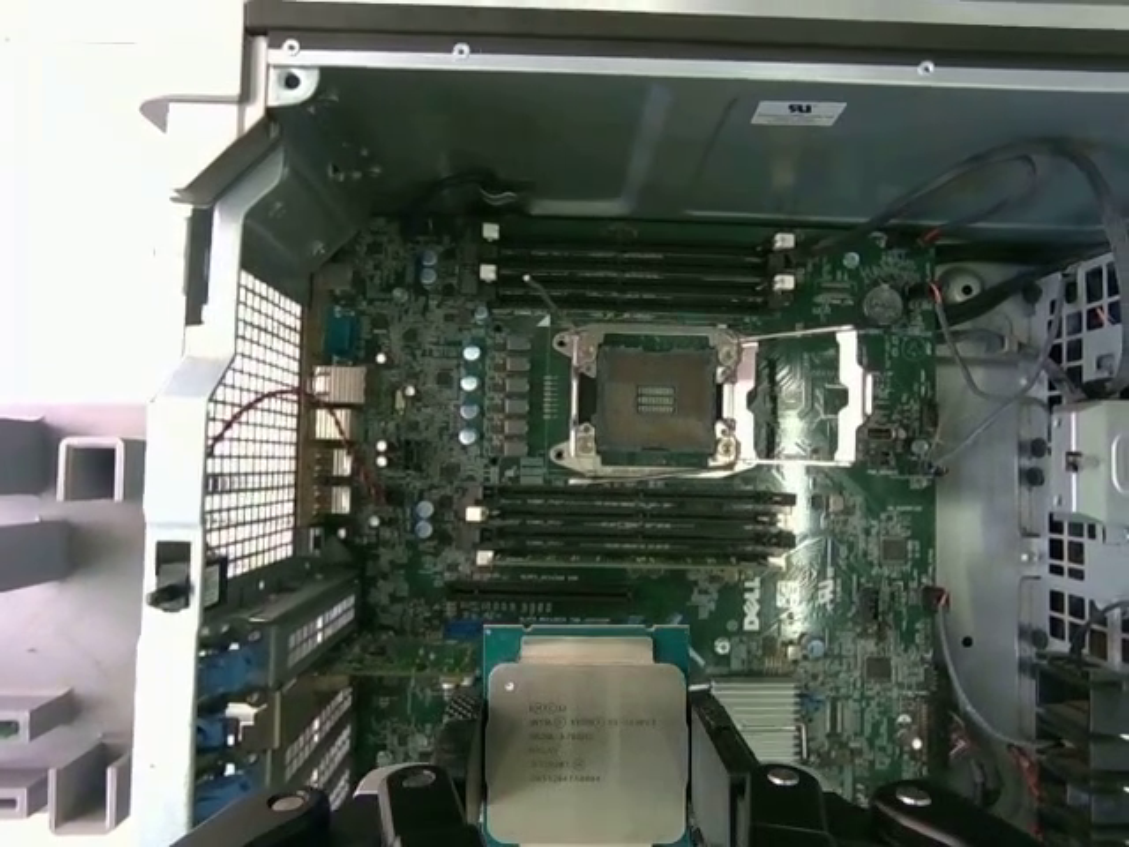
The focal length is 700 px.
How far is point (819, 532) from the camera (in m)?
0.347
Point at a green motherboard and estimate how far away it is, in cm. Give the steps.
Pixel: (625, 422)
Edge pixels: (358, 496), (933, 516)
Size in pixels = √((933 − 358)² + (516 − 496)²) = 575 px
Real size ≈ 28.7 cm
Distance from the camera = focal length × real size / size in pixels = 700 × 28.7 / 575 = 34.9 cm
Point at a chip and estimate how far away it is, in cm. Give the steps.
Pixel: (657, 397)
Edge pixels: (599, 398), (715, 400)
Size in pixels = √((715 − 599)² + (400 − 398)²) = 116 px
Real size ≈ 5.8 cm
Distance from the camera = focal length × real size / size in pixels = 700 × 5.8 / 116 = 35.0 cm
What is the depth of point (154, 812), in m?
0.190
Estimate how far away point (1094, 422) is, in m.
0.268
